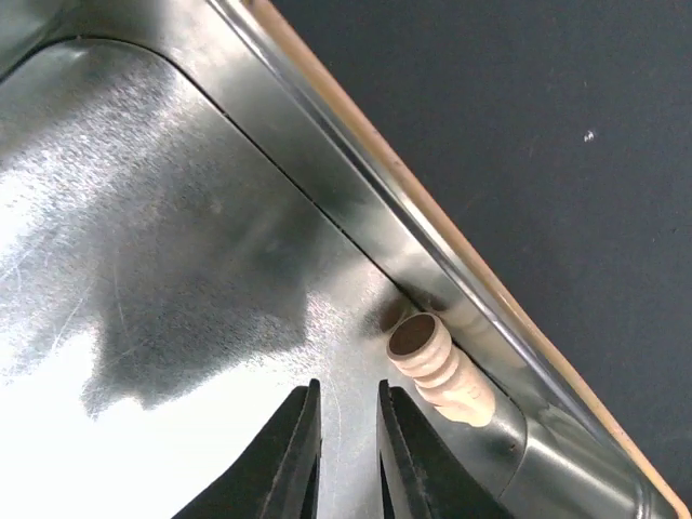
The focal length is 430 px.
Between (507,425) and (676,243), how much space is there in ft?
0.370

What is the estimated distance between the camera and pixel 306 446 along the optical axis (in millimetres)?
72

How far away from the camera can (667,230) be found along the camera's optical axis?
7.02 inches

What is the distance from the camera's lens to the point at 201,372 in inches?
3.97

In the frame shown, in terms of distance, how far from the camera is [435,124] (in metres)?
0.125

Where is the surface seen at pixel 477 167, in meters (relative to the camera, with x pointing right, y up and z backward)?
(0.041, 0.030, -0.133)

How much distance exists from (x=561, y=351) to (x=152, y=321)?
5.62 inches

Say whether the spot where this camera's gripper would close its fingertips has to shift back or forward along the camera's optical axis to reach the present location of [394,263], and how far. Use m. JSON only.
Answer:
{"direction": "forward", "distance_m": 0.019}

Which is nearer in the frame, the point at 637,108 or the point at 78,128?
the point at 78,128

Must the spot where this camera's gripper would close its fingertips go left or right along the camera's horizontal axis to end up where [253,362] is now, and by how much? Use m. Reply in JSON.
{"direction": "left", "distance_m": 0.024}

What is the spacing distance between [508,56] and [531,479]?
0.143m

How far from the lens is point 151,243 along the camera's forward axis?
9.7 centimetres

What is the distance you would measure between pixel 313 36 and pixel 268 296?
6.7cm

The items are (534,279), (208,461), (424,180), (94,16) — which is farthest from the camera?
(534,279)

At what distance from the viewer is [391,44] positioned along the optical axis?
0.381 feet

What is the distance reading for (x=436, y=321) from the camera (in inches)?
4.47

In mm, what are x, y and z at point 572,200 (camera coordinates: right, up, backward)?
(81, 22, -152)

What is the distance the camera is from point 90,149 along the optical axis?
0.090 meters

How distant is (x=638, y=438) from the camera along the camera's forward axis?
0.190 meters

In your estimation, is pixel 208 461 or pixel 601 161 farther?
pixel 601 161

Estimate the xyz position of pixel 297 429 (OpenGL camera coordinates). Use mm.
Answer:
(-8, -28, -70)

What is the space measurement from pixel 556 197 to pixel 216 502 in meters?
0.142

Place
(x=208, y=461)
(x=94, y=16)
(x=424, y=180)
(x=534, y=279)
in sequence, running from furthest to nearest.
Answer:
(x=534, y=279) > (x=424, y=180) > (x=208, y=461) > (x=94, y=16)

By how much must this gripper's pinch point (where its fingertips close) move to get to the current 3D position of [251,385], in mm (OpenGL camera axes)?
(-25, 2, -10)

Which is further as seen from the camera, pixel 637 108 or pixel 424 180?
pixel 637 108

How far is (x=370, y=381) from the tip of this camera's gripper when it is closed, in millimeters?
24

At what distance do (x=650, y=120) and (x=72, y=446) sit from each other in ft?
0.711
